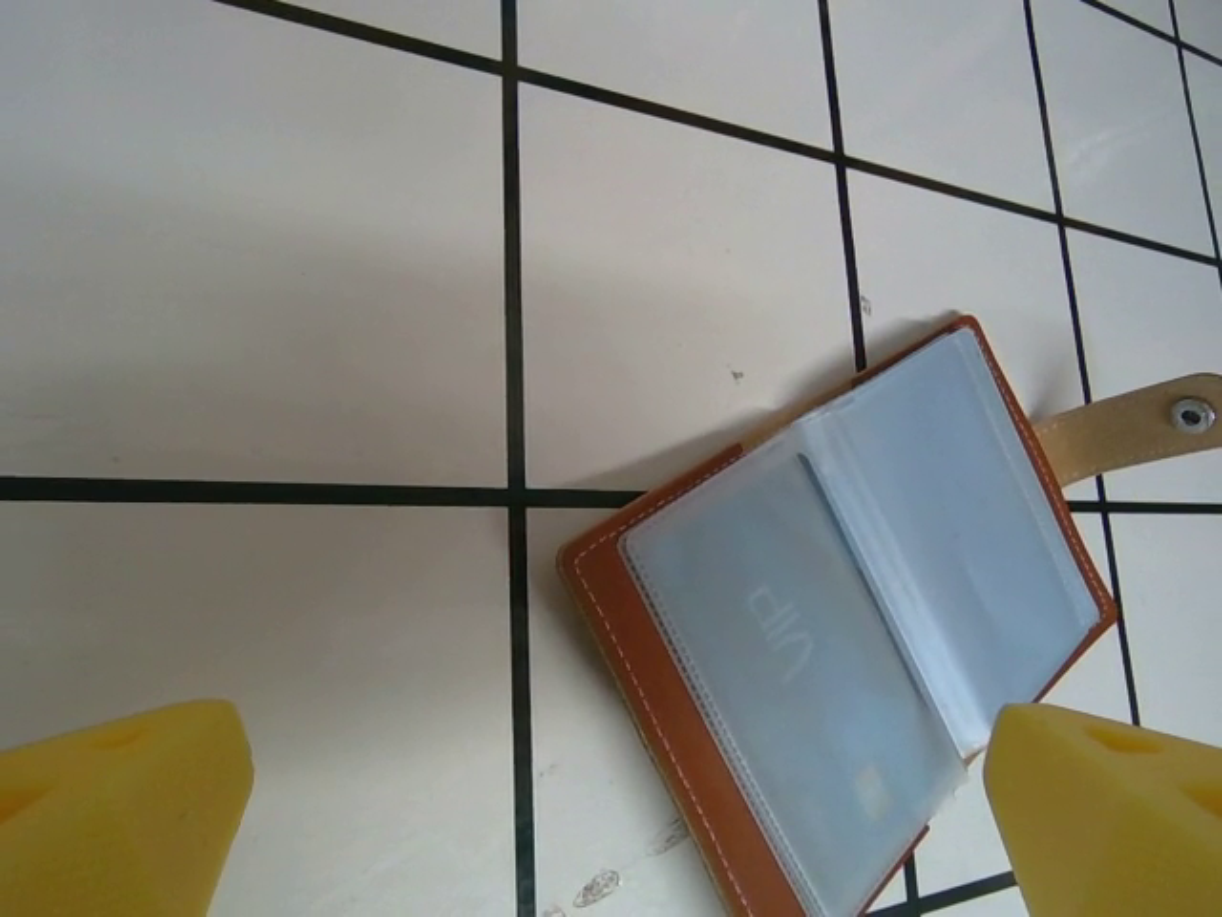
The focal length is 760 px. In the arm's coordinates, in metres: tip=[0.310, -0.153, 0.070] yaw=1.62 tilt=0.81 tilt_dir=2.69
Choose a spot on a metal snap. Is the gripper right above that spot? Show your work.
Metal snap: pixel (1194, 415)
Spot straight below the gripper: (475, 700)
Error right in the image ≈ 0.184 m
Error up in the image ≈ 0.070 m
Image right, in the arm's axes = (cos(yaw), sin(yaw)) = (cos(1.62), sin(1.62)) = (-0.049, 0.999)
Image up, in the arm's axes = (-sin(yaw), cos(yaw)) = (-0.999, -0.049)
Move = error right × image right + error up × image up = 0.184 × (-0.049, 0.999) + 0.070 × (-0.999, -0.049) = (-0.079, 0.180) m
Goal = tip + move = (0.310, -0.153) + (-0.079, 0.180) = (0.231, 0.027) m
Length of the move = √((-0.079)² + 0.180²) = 0.197 m
Lined up (within 0.02 m)? 0.197 ≥ 0.02, so no
